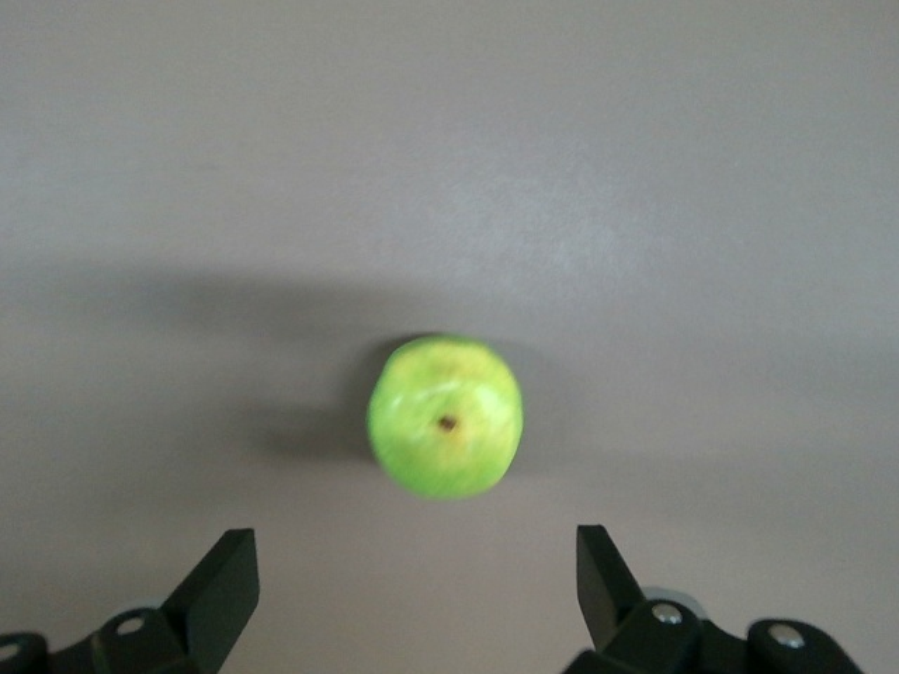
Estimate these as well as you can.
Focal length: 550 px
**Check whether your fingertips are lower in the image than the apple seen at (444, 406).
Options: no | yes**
yes

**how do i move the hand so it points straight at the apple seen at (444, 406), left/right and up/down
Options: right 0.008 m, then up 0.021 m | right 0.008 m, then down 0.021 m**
right 0.008 m, then up 0.021 m

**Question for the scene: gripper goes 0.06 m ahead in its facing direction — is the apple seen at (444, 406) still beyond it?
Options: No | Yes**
Yes

